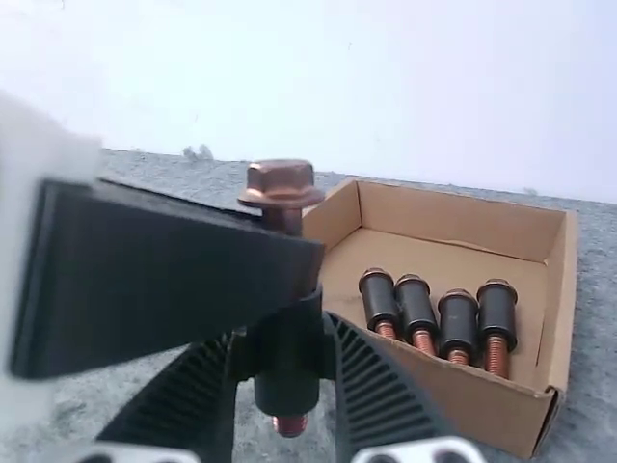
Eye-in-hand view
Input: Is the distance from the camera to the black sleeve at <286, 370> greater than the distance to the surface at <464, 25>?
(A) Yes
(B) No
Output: B
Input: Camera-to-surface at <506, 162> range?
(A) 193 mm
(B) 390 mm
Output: B
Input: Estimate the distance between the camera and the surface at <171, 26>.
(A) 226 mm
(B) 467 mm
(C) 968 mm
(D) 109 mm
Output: B
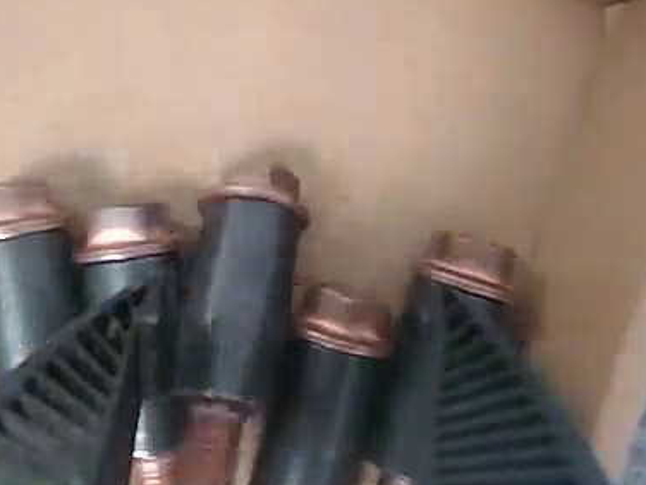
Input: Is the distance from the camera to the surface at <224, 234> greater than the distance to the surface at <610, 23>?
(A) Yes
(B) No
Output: B
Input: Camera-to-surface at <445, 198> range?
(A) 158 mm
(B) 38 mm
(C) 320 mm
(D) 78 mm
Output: A
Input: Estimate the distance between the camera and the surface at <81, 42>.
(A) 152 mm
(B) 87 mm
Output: A
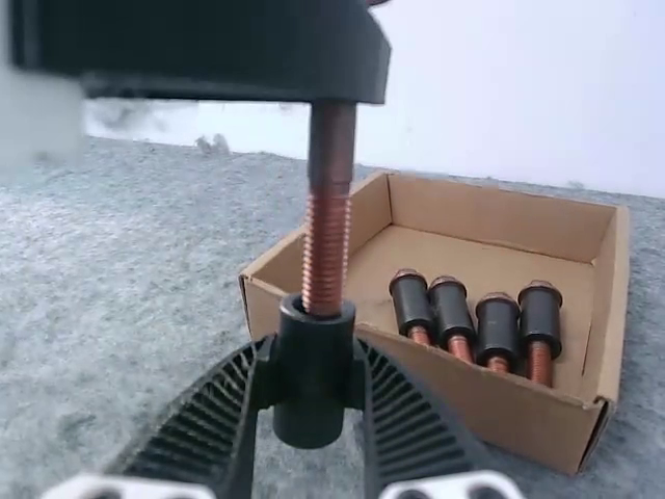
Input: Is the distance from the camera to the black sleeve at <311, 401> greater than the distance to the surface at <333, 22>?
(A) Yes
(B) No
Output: A
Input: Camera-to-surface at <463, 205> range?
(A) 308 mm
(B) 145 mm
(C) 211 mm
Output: A
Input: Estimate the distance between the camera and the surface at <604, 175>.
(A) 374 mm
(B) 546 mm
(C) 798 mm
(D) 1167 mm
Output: A
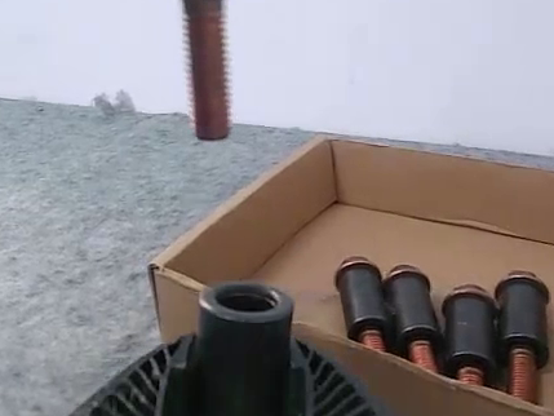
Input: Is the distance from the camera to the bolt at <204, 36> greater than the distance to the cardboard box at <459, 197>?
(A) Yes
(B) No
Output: B
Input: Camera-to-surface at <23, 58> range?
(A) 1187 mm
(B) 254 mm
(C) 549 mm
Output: C
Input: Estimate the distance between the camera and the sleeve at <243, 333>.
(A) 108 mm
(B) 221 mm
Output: A
